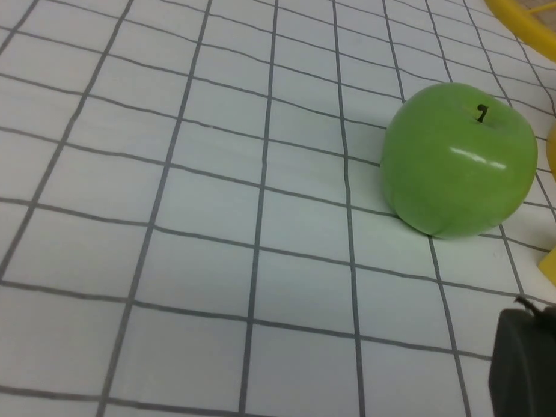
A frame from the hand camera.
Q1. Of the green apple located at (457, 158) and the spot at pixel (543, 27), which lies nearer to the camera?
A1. Looks like the green apple located at (457, 158).

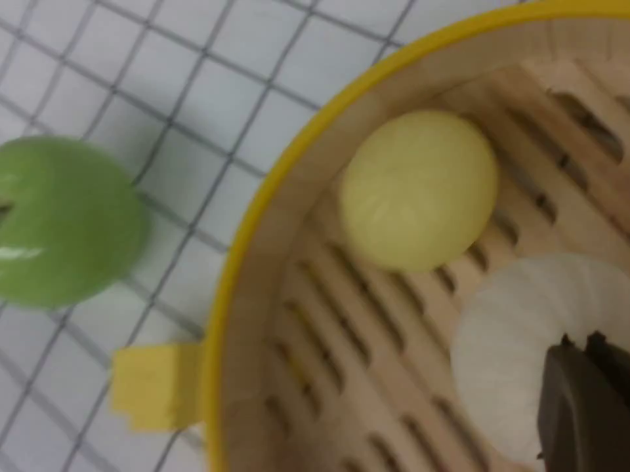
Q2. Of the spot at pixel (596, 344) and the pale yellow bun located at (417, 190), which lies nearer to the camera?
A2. Looks like the spot at pixel (596, 344).

